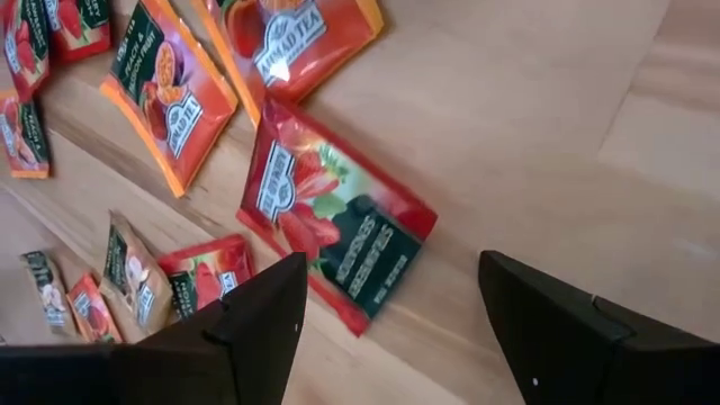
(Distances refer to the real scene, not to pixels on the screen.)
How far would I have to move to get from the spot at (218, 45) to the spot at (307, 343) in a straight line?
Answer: 12.9cm
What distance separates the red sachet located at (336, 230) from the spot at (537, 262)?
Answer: 6.6cm
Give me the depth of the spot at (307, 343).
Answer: 16.0cm
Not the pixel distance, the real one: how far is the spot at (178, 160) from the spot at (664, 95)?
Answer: 18.1cm
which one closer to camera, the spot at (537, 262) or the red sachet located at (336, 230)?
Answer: The spot at (537, 262)
